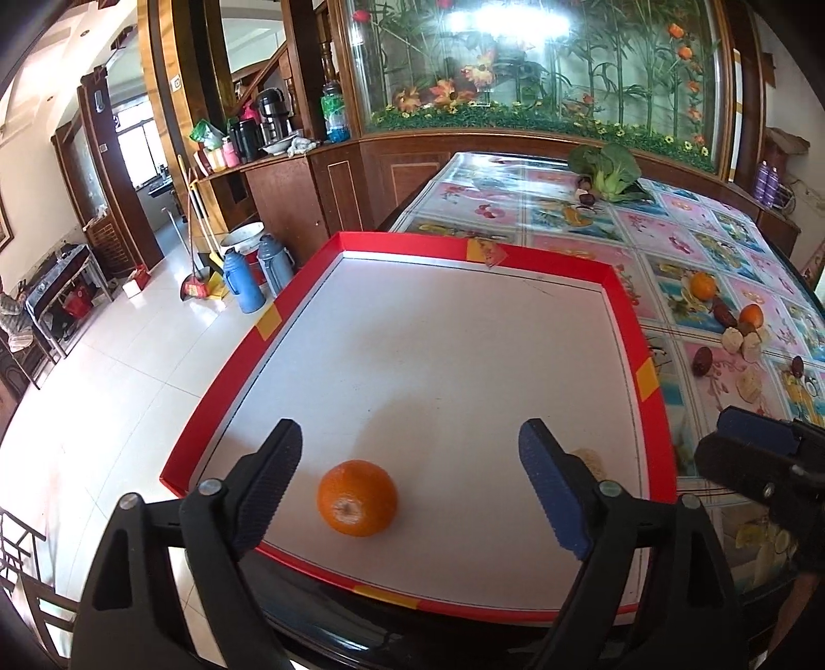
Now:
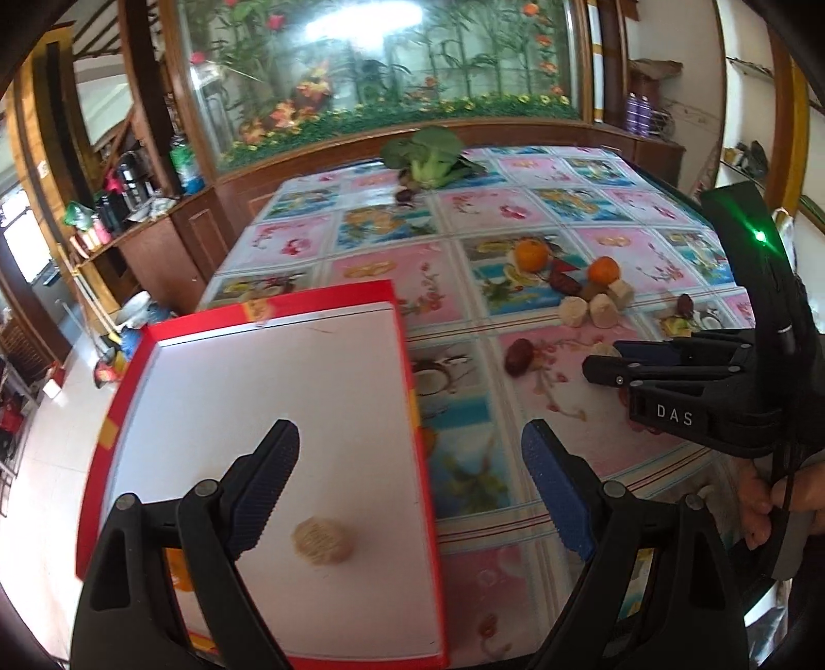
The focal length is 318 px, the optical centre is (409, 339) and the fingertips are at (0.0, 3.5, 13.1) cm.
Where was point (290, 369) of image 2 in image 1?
[517, 315]
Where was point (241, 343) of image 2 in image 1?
[457, 278]
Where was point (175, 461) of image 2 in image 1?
[365, 371]
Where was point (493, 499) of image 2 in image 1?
[685, 468]
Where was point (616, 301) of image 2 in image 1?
[761, 343]
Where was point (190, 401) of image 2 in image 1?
[392, 316]
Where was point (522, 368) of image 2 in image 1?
[703, 371]
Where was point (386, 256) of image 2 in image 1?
[585, 247]
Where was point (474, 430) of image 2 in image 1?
[673, 409]
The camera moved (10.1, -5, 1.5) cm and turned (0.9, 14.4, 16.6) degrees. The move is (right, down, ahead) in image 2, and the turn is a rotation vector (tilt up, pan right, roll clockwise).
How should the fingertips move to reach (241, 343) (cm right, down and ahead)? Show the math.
Match in image 1: (457, 278)
Lens distortion: too large to triangulate
Estimated depth ≈ 24.5 cm
Right of the camera ≈ -14.3 cm
Down from the camera ≈ 0.3 cm
From the fingertips = (right, down, depth) - fingertips = (-14.3, 0.3, 24.5) - (0.0, 3.5, 13.1) = (-14.3, -3.2, 11.4) cm
Between the fingers? no
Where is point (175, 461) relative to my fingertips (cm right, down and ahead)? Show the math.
Match in image 1: (365, 371)
Lens distortion: too large to triangulate
Estimated depth ≈ 16.8 cm
Right of the camera ≈ -16.6 cm
Down from the camera ≈ 8.6 cm
From the fingertips = (right, down, depth) - fingertips = (-16.6, 8.6, 16.8) - (0.0, 3.5, 13.1) = (-16.6, 5.1, 3.7) cm
Between the fingers? no
